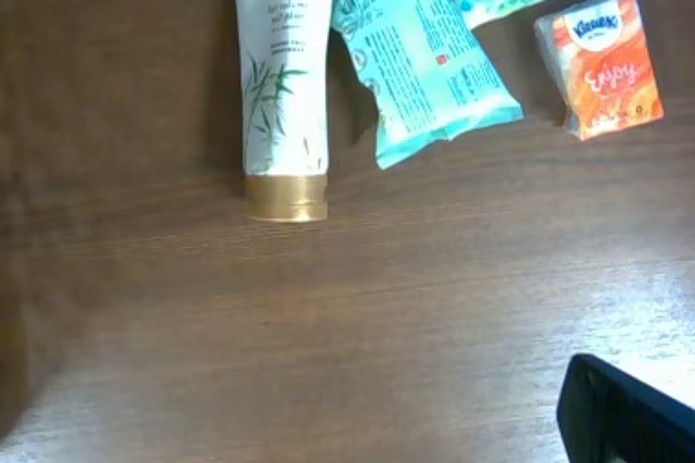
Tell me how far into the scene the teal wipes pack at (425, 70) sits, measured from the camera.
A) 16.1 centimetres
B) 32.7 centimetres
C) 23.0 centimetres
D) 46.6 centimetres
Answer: B
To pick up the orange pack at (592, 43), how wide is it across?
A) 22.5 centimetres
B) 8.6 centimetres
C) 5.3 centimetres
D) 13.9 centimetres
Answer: C
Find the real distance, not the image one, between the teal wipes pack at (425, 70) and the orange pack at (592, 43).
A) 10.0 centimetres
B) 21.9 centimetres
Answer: A
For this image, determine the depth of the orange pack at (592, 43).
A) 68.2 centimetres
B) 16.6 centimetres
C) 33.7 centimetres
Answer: C
